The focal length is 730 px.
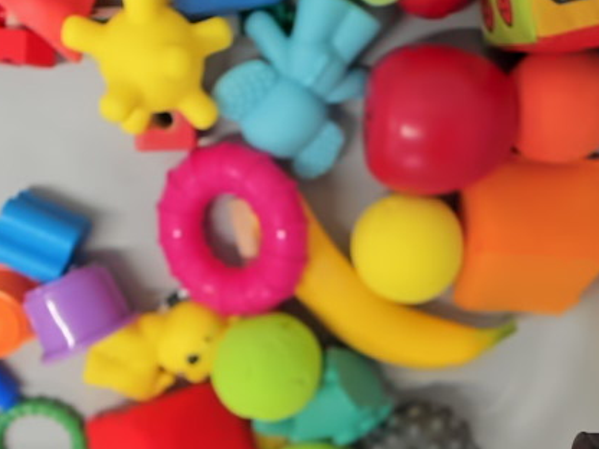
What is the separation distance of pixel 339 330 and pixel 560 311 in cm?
13.4

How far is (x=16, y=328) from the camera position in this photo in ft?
1.348

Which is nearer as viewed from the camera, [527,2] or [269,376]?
[527,2]

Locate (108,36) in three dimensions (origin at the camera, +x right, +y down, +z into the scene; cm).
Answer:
(-8.8, -8.6, 34.3)

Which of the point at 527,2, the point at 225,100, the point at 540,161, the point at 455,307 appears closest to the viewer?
the point at 527,2

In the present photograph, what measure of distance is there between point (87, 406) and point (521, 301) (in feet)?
0.905

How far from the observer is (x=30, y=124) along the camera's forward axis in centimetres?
41.7

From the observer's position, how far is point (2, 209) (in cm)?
39.5

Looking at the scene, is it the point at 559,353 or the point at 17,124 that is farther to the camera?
the point at 559,353

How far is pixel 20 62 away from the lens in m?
0.379

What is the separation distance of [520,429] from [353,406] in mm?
136

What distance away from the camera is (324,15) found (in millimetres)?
370

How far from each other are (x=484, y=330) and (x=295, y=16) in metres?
0.212

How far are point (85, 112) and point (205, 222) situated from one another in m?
0.090

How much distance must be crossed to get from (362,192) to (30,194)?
0.189 m

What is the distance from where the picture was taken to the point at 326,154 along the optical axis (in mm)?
398

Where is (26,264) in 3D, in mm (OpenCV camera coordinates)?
(-148, 22, 401)

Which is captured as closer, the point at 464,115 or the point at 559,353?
the point at 464,115

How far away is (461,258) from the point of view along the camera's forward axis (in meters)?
0.405

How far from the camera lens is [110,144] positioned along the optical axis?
1.381ft

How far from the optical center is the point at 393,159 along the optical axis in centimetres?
36.8

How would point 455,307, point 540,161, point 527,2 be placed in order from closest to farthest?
point 527,2 < point 540,161 < point 455,307

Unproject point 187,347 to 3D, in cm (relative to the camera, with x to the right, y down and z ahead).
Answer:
(-6.3, 7.0, 41.2)
